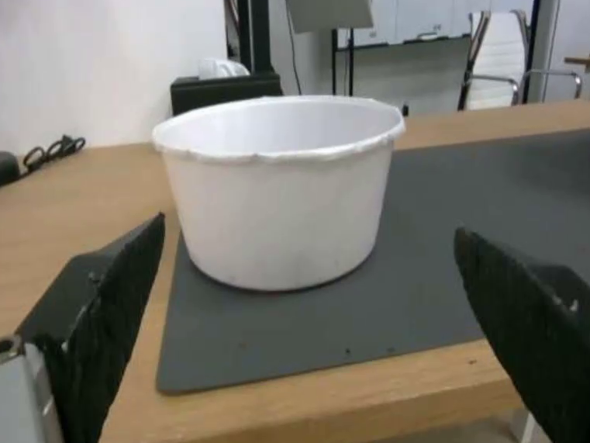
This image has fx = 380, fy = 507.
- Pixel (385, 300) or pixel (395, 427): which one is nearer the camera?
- pixel (395, 427)
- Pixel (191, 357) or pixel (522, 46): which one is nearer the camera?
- pixel (191, 357)
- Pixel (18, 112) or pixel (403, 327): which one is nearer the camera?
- pixel (403, 327)
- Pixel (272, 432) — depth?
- 21.2 centimeters
